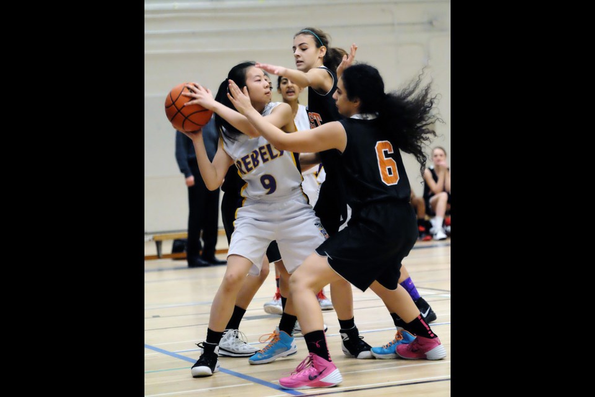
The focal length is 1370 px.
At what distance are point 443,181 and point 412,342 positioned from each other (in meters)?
15.2

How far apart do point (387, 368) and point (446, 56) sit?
20685 mm

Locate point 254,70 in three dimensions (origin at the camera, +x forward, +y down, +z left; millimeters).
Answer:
(6859, -640, 215)

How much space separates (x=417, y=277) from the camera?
1319 centimetres

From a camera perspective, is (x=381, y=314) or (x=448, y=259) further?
(x=448, y=259)

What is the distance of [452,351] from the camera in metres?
4.41

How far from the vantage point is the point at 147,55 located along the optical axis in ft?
80.7

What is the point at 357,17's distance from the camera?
25828mm

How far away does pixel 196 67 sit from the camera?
25156 millimetres

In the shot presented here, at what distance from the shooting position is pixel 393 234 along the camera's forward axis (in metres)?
5.98

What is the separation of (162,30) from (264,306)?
1485cm

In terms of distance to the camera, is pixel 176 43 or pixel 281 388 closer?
pixel 281 388

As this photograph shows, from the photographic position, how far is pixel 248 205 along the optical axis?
6.95 meters

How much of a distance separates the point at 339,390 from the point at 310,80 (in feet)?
6.47

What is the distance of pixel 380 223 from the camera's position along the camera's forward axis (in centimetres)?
596

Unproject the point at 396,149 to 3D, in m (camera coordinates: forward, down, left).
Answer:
(6.32, -0.23, -0.46)

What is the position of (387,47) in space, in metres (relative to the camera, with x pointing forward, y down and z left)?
(26.42, -2.91, -1.73)

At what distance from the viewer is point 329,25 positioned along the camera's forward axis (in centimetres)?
2545

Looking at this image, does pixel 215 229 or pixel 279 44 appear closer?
pixel 215 229

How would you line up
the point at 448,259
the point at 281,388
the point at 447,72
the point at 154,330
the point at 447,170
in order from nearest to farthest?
the point at 281,388 → the point at 154,330 → the point at 448,259 → the point at 447,170 → the point at 447,72

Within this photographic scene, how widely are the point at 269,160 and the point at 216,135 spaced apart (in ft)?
29.8

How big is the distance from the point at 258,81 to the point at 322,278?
132 cm

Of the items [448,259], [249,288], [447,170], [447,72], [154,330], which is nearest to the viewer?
[249,288]
